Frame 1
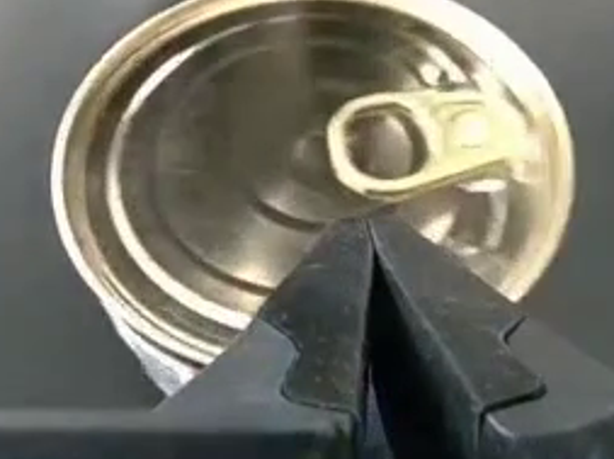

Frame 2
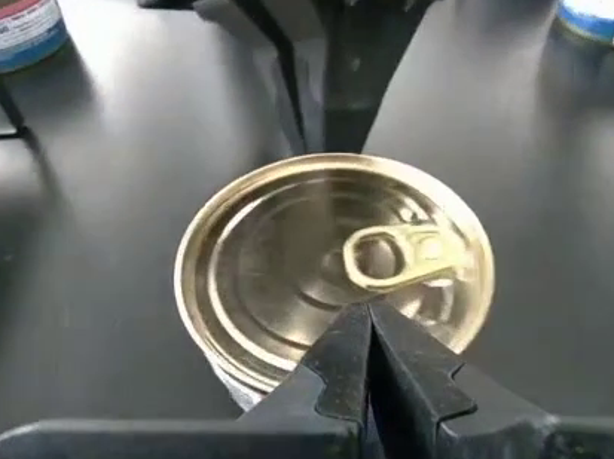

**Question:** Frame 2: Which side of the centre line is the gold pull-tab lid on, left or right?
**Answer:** right

